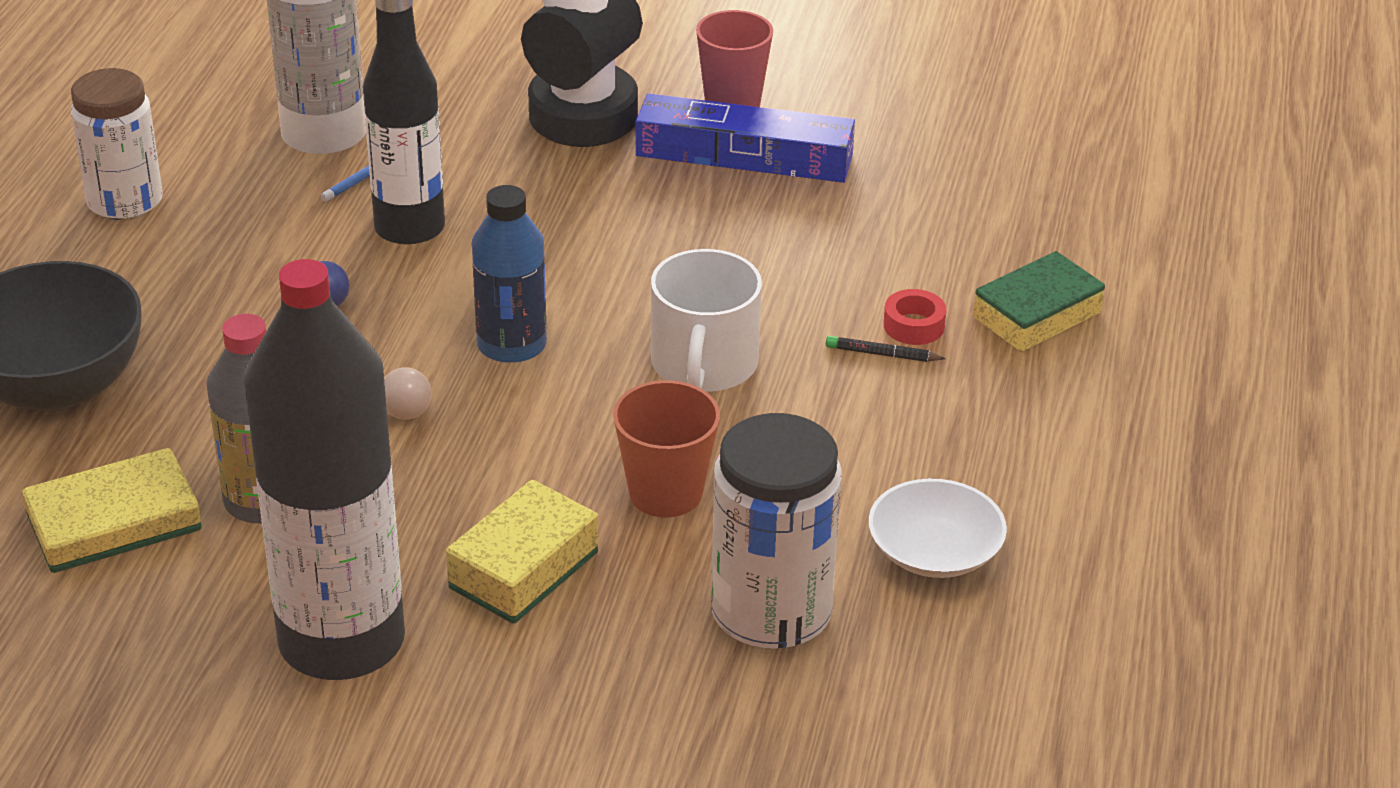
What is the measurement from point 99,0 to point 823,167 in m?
0.741

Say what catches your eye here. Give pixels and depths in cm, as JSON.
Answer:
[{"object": "ball", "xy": [406, 393], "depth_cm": 188.1}]

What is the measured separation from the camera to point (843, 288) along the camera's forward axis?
204.7cm

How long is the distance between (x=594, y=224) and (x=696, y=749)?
23.79 inches

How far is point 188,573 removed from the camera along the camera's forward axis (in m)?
1.772

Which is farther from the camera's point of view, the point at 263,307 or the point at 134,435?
the point at 263,307

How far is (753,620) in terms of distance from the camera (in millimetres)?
1701

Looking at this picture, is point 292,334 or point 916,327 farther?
point 916,327

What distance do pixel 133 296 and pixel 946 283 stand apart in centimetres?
65.4

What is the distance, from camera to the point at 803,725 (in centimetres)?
166.8

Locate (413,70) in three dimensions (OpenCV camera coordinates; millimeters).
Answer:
(-229, -259, 1993)

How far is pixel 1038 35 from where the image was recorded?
2.362 meters

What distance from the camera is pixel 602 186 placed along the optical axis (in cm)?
215.6

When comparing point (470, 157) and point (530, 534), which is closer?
point (530, 534)

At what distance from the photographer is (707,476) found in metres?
1.862

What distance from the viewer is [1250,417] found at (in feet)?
6.319

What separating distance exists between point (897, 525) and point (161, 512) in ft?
1.740

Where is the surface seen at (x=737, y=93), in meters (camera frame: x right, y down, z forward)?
(0.033, -0.266, 2.207)
